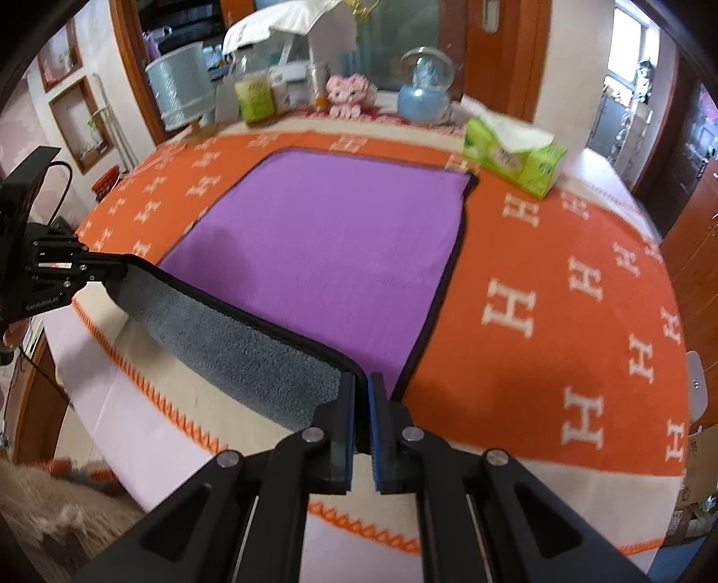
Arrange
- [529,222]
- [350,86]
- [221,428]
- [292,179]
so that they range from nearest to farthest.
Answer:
1. [221,428]
2. [529,222]
3. [292,179]
4. [350,86]

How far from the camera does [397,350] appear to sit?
0.194 m

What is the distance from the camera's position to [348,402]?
0.309ft

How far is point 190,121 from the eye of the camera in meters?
0.411

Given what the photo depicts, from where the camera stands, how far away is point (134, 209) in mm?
355

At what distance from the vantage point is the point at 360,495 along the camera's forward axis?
0.146 meters

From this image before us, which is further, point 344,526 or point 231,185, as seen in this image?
point 231,185

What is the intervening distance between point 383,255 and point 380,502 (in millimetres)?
195

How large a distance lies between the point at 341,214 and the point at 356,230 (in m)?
0.031

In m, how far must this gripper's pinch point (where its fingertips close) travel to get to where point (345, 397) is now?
0.032

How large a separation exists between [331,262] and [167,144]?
732 millimetres

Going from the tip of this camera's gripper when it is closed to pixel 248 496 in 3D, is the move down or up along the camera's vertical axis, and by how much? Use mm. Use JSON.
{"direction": "down", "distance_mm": 17}

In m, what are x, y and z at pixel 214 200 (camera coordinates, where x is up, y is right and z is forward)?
(0.150, -0.200, 0.320)

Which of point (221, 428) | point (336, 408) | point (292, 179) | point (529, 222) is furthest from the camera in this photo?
point (292, 179)

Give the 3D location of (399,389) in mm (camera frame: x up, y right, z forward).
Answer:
(-55, 27, 179)

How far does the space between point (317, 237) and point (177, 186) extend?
328mm

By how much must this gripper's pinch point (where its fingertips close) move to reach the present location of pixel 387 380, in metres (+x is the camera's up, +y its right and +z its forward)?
(-0.013, 0.017, 0.054)

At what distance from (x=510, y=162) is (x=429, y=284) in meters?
0.229

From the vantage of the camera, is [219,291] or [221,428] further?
[219,291]

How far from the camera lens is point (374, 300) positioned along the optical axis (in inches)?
8.53

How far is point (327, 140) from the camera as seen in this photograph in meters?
0.387

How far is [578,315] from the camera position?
19.9 cm

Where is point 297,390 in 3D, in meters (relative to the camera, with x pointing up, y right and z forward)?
(-0.041, -0.032, 0.132)

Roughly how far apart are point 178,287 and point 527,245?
329 millimetres

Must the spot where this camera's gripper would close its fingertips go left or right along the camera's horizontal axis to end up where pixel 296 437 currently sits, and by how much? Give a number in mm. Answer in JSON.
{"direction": "left", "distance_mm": 20}

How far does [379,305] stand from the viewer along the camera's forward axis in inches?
8.41

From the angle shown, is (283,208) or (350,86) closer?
(283,208)
